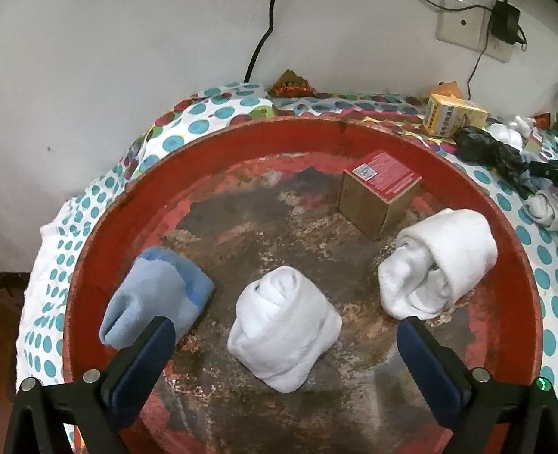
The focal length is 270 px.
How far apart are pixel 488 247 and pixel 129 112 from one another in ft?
1.653

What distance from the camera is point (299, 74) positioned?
0.353 metres

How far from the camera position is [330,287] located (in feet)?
0.560

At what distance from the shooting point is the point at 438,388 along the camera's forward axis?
0.062 metres

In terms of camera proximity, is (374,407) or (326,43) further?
(326,43)

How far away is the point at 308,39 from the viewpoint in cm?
30.8

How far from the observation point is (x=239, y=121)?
288mm

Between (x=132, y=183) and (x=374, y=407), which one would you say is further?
(x=132, y=183)

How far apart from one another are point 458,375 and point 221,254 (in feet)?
0.552

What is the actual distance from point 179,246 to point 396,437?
0.202 m

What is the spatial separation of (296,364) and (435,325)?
0.332ft

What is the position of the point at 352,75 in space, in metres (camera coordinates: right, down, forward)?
(0.112, -0.236, 0.351)

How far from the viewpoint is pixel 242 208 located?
0.220m

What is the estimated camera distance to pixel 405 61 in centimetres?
32.1

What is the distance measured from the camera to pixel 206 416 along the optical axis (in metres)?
0.120

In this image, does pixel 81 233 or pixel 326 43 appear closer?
pixel 326 43

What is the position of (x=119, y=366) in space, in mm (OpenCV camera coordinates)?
(-52, 44, 66)

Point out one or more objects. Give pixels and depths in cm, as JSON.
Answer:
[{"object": "red tray", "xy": [115, 225], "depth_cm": 18.3}]
